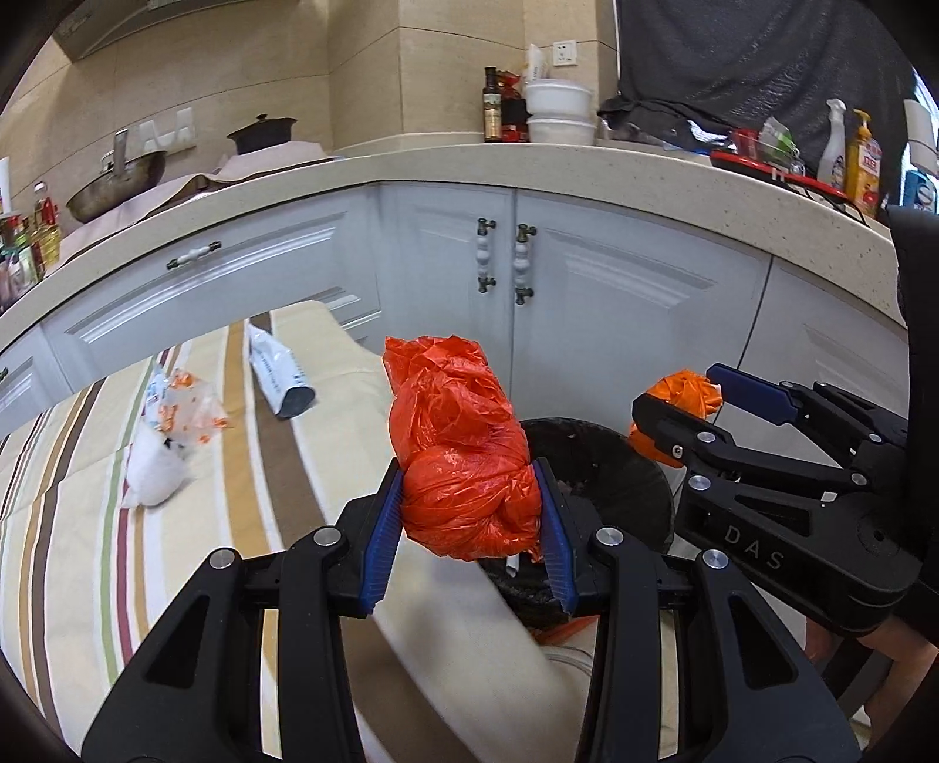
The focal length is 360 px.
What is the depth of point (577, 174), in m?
0.335
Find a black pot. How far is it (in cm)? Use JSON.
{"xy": [265, 133], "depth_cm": 63.9}
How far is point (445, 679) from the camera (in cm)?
11.1
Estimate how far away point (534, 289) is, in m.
0.500
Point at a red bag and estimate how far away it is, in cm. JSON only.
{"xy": [458, 438], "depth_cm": 10.5}
